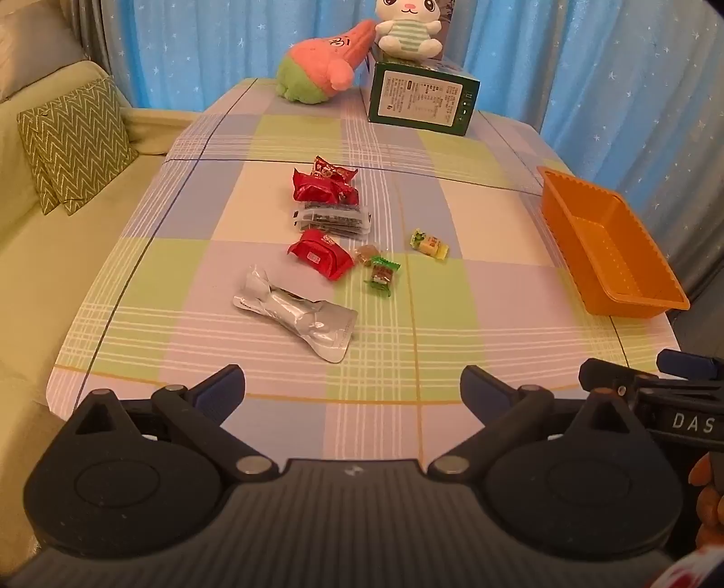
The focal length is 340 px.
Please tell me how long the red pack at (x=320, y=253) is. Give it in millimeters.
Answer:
around 59 mm
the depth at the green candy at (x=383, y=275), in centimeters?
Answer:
around 34.2 cm
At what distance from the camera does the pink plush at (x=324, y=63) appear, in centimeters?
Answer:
around 56.2 cm
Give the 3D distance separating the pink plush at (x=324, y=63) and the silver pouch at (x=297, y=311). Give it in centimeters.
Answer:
around 53.8 cm
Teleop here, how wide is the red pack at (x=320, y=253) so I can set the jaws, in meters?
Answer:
around 0.036 m
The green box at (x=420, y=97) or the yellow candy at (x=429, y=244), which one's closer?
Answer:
the yellow candy
